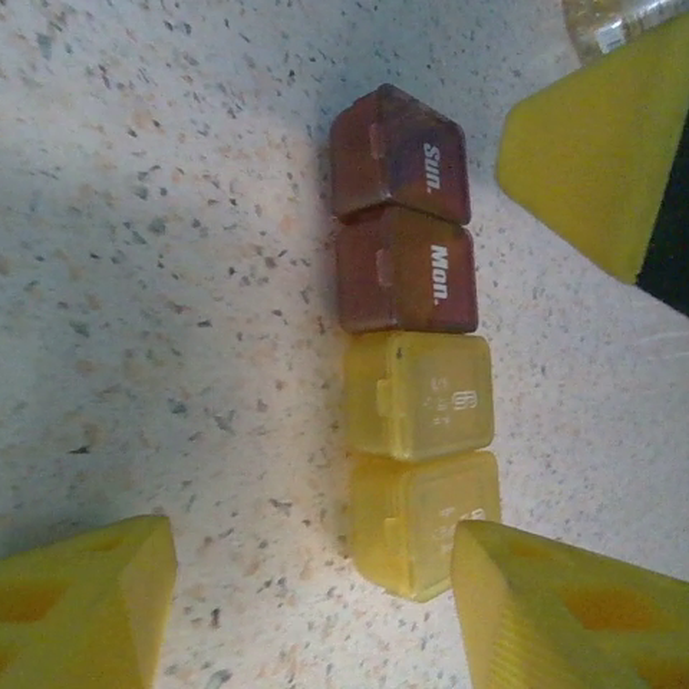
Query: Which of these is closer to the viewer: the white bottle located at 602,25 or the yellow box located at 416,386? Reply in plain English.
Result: The yellow box sits closer.
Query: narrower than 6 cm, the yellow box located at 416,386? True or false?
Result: true
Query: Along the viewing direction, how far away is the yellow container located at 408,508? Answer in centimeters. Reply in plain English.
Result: Approximately 12.0 cm.
